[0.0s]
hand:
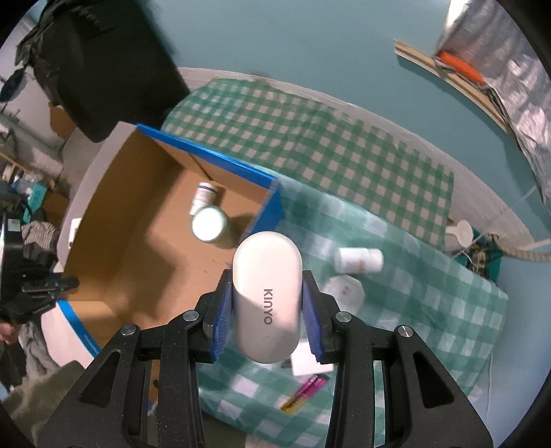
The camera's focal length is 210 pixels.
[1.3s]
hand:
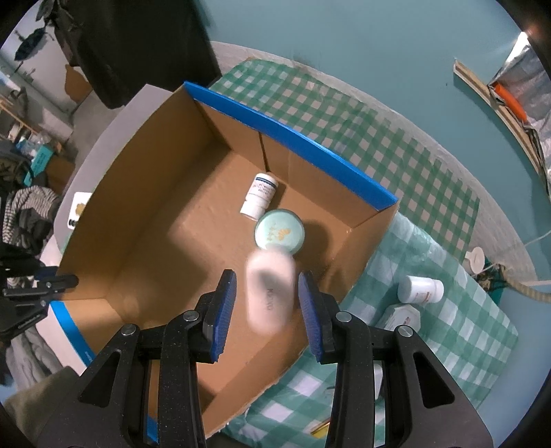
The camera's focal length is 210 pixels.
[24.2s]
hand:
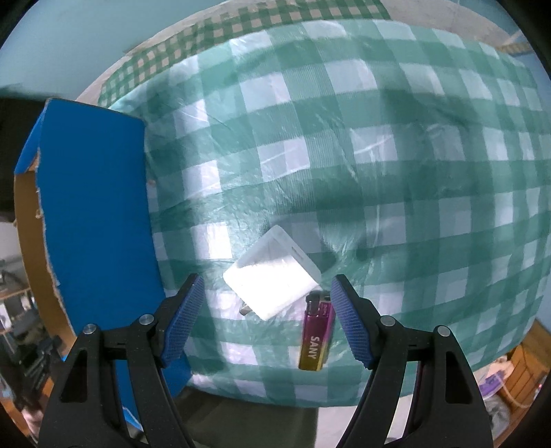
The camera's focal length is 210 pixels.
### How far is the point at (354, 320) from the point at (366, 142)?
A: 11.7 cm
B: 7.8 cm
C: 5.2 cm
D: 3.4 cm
A

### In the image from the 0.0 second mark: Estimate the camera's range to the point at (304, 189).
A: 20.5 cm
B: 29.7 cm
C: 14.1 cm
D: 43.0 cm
B

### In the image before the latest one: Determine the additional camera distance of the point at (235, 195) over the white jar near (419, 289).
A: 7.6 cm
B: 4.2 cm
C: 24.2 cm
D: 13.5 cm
A

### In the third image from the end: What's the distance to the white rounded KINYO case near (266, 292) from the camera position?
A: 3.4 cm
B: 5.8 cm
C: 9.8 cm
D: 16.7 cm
C

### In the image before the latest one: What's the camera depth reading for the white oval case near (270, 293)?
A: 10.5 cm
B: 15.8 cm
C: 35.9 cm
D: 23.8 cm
B

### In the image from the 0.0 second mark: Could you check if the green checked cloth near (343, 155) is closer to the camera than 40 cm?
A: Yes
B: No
B

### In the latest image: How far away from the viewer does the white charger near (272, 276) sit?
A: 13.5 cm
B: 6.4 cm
A

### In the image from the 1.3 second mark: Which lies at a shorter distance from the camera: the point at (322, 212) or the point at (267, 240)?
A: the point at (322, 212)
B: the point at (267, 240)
B

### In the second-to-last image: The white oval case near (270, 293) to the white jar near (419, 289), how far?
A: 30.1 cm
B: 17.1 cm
B

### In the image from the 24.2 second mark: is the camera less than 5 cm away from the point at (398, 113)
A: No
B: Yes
A

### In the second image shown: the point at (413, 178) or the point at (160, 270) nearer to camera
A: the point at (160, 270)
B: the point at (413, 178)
A

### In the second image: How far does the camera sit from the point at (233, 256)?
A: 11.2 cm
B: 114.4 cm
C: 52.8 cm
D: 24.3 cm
D

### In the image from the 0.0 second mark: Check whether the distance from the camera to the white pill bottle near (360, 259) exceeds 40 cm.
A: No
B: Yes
A

